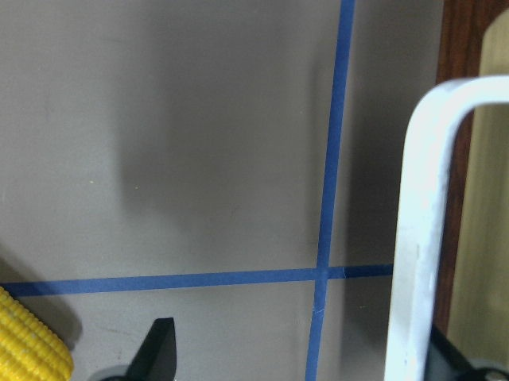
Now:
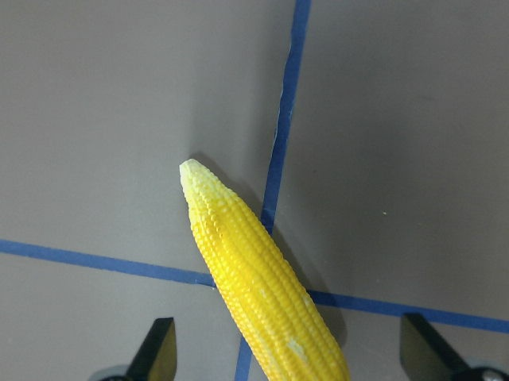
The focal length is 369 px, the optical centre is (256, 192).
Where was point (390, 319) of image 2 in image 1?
[128, 294]
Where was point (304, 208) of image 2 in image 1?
out of view
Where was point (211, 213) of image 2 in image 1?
out of view
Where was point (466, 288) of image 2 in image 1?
[203, 247]
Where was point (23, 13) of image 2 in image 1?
out of view
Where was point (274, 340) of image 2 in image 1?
out of view
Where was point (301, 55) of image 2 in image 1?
out of view
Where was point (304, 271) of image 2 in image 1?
[10, 262]
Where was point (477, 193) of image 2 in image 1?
[194, 146]
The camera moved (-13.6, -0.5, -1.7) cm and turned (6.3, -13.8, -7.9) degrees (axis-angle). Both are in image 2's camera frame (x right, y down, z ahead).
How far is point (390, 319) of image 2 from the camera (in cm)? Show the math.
Same point in image 1: (128, 294)
Lens distortion: small
Without the rotation = (128, 294) rotated by (-6.3, 13.8, 7.9) degrees = (204, 320)
Disparity in x = 204 − 390 = -186 px
Pixels from centre = 204 − 256 = -52 px
Depth = (focal length × move right − pixels from centre × move ahead) / disparity = (369 × (-13.6) − (-52) × (-1.7)) / (-186) = (-5018.4 − 88.4) / (-186) = -5106.8 / (-186) = 27.5 cm
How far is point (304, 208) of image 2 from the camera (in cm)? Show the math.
Same point in image 1: out of view, so can't triangulate
Depth by eye ≈ 26.4 cm
